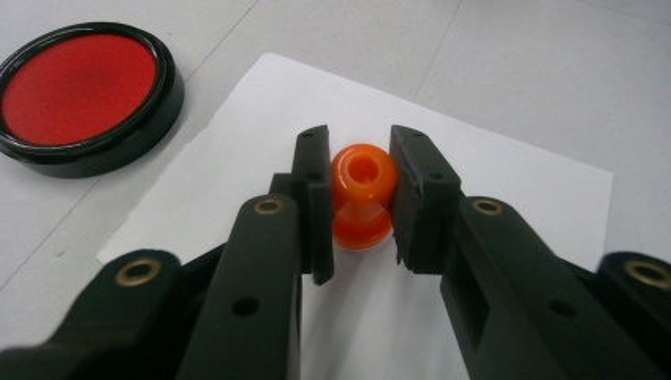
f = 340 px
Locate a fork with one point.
I can't find the fork in this picture.
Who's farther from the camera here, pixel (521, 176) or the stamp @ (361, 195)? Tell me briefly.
Ranking pixel (521, 176) and the stamp @ (361, 195) by depth, the farther comes out as pixel (521, 176).
